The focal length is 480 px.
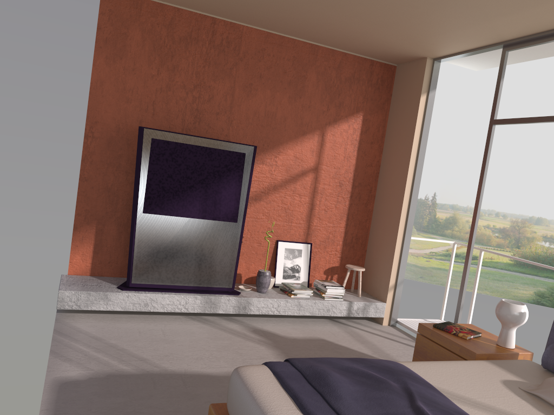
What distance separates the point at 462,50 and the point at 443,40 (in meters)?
0.36

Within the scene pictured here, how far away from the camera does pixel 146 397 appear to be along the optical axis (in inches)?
126

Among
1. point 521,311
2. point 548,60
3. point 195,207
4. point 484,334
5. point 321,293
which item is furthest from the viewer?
point 548,60

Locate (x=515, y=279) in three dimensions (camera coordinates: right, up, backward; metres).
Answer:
(10.27, -3.09, -20.67)

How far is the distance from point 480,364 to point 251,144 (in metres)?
3.31

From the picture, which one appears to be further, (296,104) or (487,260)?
(487,260)

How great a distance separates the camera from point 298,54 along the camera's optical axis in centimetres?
551

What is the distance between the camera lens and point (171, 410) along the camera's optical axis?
308cm

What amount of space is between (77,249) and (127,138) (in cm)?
125

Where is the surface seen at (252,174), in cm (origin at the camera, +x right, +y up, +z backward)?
(-26, 35, -508)

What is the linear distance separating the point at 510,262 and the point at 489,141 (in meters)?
18.2

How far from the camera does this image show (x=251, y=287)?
18.0 ft

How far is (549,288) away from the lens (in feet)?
66.5

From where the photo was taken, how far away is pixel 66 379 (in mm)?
3280

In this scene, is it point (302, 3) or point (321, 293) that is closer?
point (302, 3)

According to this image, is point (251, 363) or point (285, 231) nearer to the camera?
point (251, 363)

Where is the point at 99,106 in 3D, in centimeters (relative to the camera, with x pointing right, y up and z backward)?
(-177, 101, -479)

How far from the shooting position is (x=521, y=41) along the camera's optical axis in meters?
4.43

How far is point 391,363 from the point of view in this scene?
2.82 meters

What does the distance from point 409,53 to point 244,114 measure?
1989 mm

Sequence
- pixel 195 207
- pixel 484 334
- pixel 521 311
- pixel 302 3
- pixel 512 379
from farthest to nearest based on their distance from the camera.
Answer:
pixel 195 207 → pixel 302 3 → pixel 484 334 → pixel 521 311 → pixel 512 379

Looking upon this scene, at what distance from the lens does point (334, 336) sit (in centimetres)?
503

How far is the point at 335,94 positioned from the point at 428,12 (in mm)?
1746
